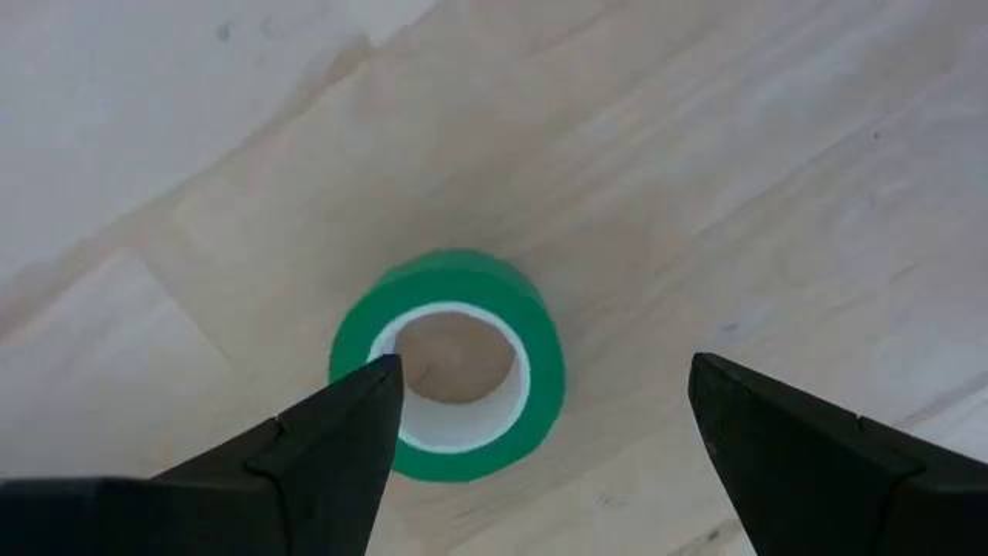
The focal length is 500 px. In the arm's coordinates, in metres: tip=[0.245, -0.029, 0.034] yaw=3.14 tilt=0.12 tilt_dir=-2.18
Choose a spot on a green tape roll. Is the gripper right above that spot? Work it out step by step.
Green tape roll: pixel (448, 366)
Where the gripper would land: (532, 338)
Gap right in the image: about -0.023 m
Gap up in the image: about -0.019 m
Image right, in the arm's axes = (cos(yaw), sin(yaw)) = (cos(3.14), sin(3.14)) = (-1.000, 0.002)
Image up, in the arm's axes = (-sin(yaw), cos(yaw)) = (-0.002, -1.000)
Move = gap right * image right + gap up * image up = -0.023 * (-1.000, 0.002) + (-0.019) * (-0.002, -1.000) = (0.023, 0.019) m
New position = tip + move = (0.245, -0.029) + (0.023, 0.019) = (0.268, -0.010) m
Distance to move = sqrt(0.023^2 + 0.019^2) = 0.030 m
Lined up (within 0.02 m)? 0.030 >= 0.02, so no
